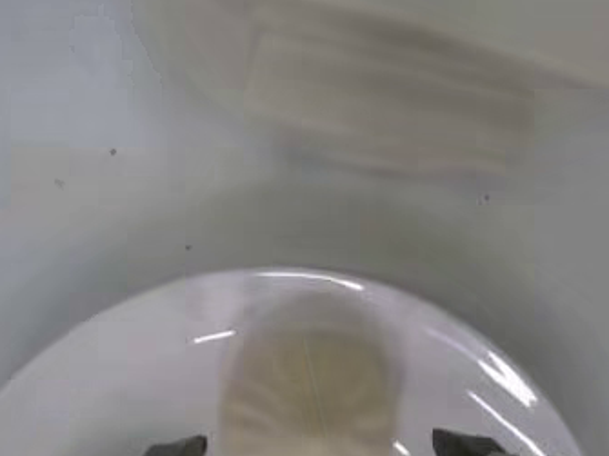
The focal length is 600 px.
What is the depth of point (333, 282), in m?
0.278
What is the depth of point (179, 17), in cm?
30.8
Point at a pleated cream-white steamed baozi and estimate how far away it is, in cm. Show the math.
Position in the image: (309, 384)
Edge pixels: (220, 414), (395, 414)
Span in the image = 395 - 220 = 175 px
Real span ≈ 8.3 cm
Distance from the camera = focal length * real span / span in the image = 600 * 8.3 / 175 = 28.5 cm
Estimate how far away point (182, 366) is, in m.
0.276
